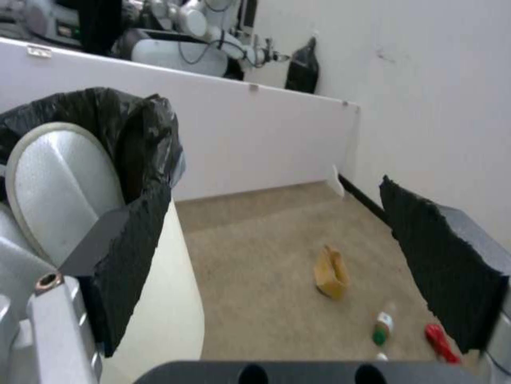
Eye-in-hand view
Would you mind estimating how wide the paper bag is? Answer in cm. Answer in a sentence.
It's about 14.1cm across.
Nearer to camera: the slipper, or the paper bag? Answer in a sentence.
The slipper is in front.
